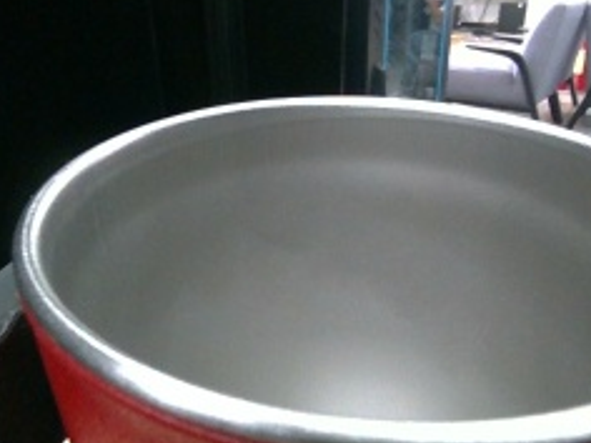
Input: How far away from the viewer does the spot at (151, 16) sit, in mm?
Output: That's 1328 millimeters.
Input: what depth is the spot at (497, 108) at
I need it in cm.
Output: Its depth is about 313.0 centimeters.
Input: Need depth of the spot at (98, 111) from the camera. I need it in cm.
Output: 124.2 centimeters, roughly.
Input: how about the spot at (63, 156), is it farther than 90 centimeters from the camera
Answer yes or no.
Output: yes
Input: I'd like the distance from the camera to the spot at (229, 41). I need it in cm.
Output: Roughly 144.5 centimeters from the viewpoint.
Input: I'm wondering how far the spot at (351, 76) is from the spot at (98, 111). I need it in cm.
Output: I get 62.0 centimeters.
